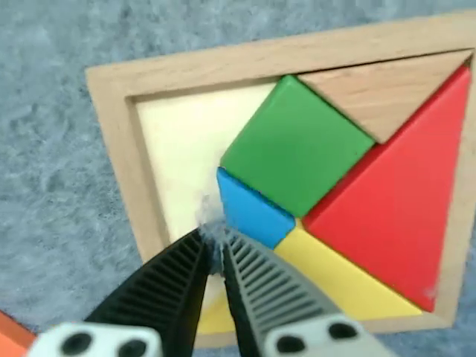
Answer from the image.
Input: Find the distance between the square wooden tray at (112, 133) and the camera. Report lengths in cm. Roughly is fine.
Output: Approximately 11cm.
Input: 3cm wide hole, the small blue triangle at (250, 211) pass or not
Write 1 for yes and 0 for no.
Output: 1
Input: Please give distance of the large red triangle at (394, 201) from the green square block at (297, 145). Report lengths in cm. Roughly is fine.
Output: approx 4cm
